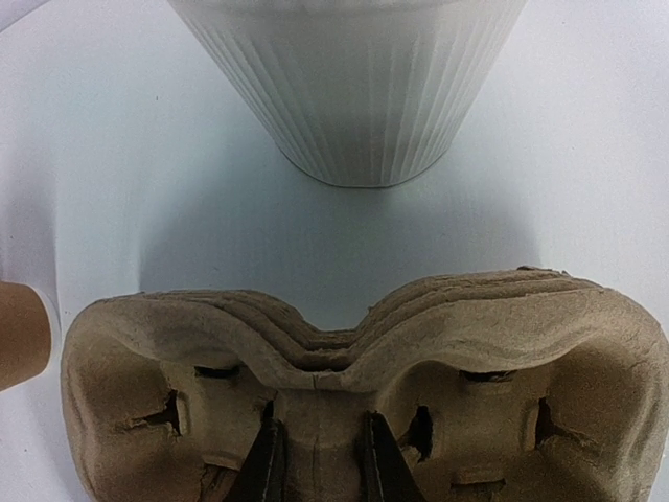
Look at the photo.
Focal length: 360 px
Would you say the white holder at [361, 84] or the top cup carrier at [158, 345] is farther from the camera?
The farther one is the top cup carrier.

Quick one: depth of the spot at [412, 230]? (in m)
The camera is 0.175 m from the spot at [412, 230].

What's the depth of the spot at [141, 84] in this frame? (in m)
Depth: 0.201 m.

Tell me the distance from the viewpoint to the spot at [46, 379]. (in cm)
It's about 19.8 cm away.

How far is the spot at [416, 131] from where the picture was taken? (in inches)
Close to 4.3 in.

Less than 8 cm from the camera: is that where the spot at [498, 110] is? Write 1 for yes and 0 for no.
0

